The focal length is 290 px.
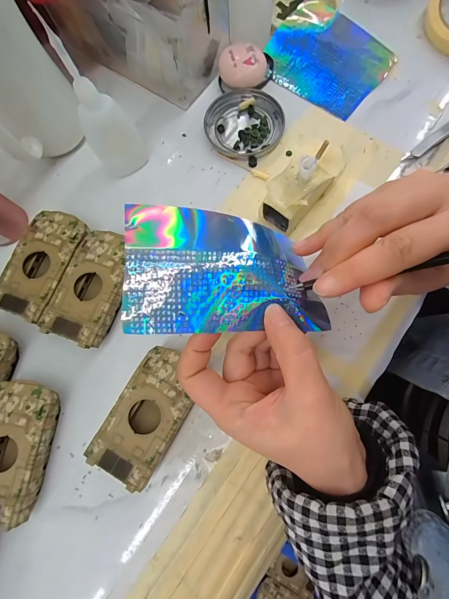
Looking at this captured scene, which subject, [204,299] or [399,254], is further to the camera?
[204,299]

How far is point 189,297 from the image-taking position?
0.554ft

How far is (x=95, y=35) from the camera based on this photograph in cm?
31.2

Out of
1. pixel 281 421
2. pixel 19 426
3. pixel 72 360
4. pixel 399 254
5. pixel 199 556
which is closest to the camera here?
pixel 399 254

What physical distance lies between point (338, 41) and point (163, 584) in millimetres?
523

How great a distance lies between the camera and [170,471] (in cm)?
22.6

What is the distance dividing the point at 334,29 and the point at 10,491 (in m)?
0.521

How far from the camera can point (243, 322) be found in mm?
170

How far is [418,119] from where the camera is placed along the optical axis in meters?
0.290

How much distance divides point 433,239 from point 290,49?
0.309m

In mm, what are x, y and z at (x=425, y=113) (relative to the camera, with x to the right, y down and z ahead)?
(209, -191, 289)

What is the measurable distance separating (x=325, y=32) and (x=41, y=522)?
531 millimetres

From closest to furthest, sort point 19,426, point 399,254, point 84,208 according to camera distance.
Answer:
1. point 399,254
2. point 19,426
3. point 84,208

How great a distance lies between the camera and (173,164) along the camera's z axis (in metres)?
0.302

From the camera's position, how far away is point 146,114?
12.63 inches

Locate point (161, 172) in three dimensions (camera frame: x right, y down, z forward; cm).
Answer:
(-6.1, -12.6, 30.0)

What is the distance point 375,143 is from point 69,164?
30.7 centimetres

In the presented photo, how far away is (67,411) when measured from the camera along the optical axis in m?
0.248

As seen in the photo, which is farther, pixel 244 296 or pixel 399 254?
pixel 244 296

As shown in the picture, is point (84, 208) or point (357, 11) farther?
point (357, 11)

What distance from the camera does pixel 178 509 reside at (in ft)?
0.716

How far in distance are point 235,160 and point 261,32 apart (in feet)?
0.519

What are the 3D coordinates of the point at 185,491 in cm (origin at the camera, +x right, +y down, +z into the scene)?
(-3.0, 15.0, 22.1)
